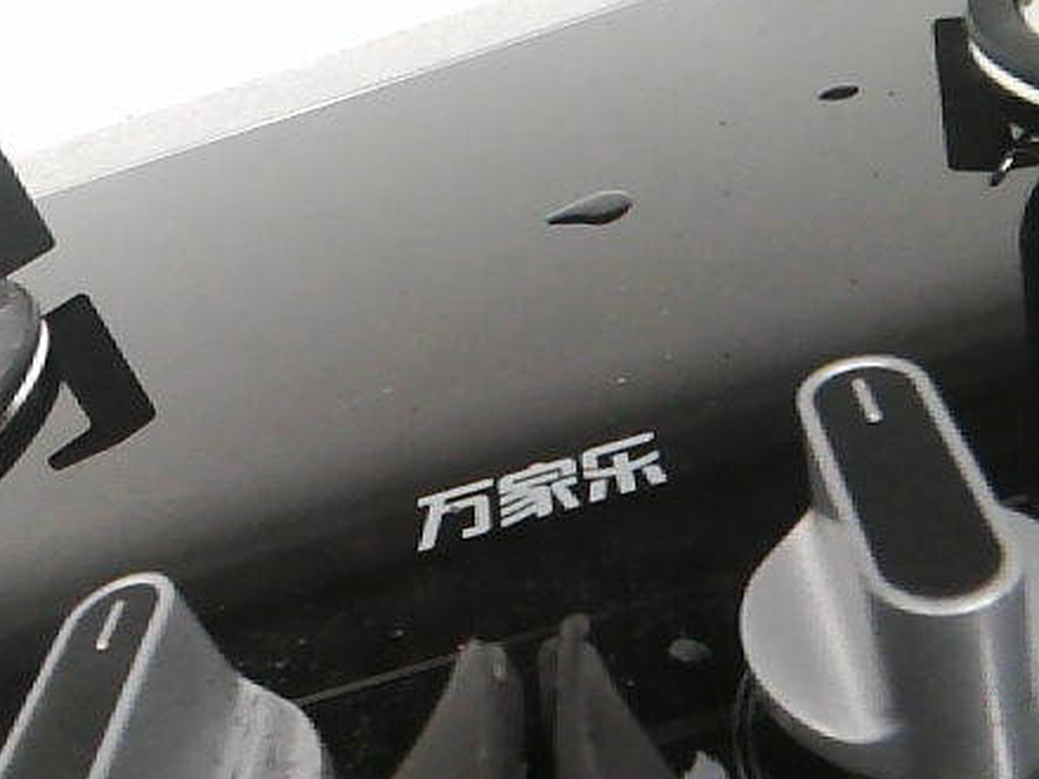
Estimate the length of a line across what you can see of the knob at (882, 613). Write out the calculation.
Physical span ≈ 3.4 cm
Edges: (770, 711), (1004, 508)
Apparent span = √((1004 - 770)² + (711 - 508)²) = 310 px
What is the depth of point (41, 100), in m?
0.520
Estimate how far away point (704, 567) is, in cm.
17.7
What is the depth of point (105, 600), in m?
0.147
